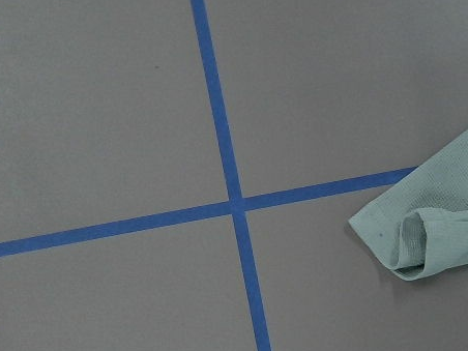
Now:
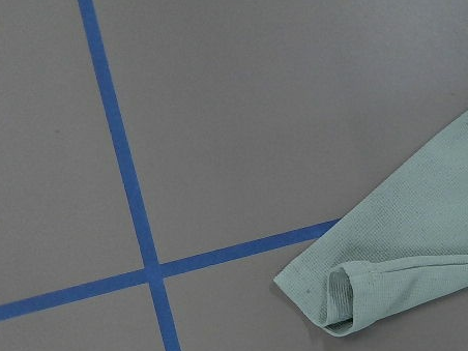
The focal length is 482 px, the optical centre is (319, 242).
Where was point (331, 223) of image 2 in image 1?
[409, 169]
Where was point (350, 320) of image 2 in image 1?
[421, 266]
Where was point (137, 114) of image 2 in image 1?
[229, 53]
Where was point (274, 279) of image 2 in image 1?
[349, 220]
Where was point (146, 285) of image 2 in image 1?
[230, 216]
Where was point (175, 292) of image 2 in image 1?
[255, 225]
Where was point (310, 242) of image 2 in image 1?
[386, 187]
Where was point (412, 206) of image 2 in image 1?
out of view
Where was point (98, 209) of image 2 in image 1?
[190, 142]
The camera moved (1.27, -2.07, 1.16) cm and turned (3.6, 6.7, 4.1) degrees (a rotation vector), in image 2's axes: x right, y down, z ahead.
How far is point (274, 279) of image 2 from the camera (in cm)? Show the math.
Match in image 1: (349, 220)
Lens distortion: small
Corrected for the turn = (349, 220) rotated by (-3.6, -6.7, -4.1) degrees = (292, 250)
Disparity in y = 250 − 279 = -29 px
Pixels from centre = 250 − 242 = 8 px
Depth = (focal length × move down − pixels from centre × move ahead) / disparity = (482 × (-2.07) − 8 × 1.16) / (-29) = (-997.74 − 9.28) / (-29) = -1007.02 / (-29) = 34.7 cm
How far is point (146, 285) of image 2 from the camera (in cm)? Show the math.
Match in image 1: (230, 216)
Lens distortion: small
Corrected for the turn = (230, 216) rotated by (-3.6, -6.7, -4.1) degrees = (170, 255)
Disparity in y = 255 − 285 = -30 px
Pixels from centre = 255 − 242 = 13 px
Depth = (focal length × move down − pixels from centre × move ahead) / disparity = (482 × (-2.07) − 13 × 1.16) / (-30) = (-997.74 − 15.08) / (-30) = -1012.82 / (-30) = 33.8 cm
